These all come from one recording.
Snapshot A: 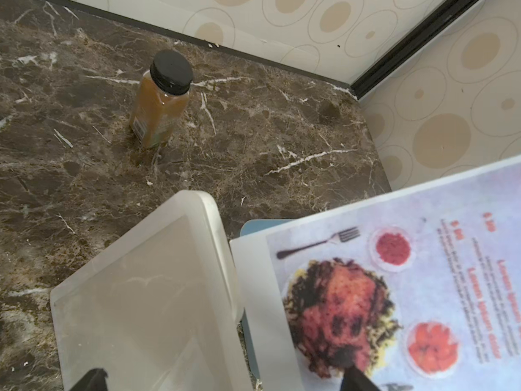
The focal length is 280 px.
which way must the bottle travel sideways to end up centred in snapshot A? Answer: right
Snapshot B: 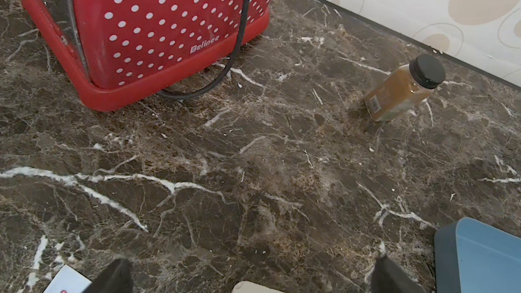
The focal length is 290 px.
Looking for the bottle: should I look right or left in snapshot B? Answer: right
